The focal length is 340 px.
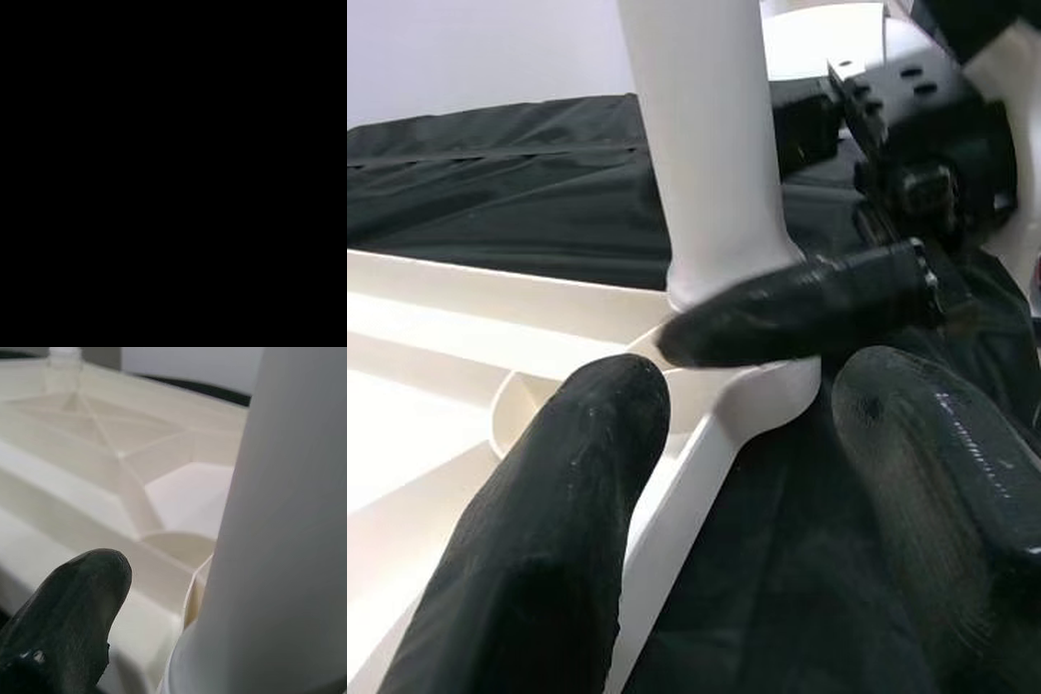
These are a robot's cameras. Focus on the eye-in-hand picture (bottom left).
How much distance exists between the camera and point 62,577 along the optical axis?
75mm

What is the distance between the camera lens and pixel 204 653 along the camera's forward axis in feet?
0.238

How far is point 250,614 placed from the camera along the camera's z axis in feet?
0.195

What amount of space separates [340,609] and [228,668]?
25 mm

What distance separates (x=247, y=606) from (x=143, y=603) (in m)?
0.087

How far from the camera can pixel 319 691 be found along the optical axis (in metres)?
0.063

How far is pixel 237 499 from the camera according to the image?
2.36 inches

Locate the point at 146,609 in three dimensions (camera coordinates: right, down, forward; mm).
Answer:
(-11, 37, 139)

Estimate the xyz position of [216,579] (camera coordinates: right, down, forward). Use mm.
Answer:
(9, 12, 68)

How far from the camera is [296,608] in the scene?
0.055 m

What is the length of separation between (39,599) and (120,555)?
3.0 cm

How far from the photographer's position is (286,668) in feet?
0.196

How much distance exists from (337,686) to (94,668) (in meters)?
0.050

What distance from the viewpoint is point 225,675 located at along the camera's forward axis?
0.068 m

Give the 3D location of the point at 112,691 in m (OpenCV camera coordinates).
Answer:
(-0.021, 0.059, 0.117)

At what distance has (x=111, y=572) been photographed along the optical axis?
0.273 ft
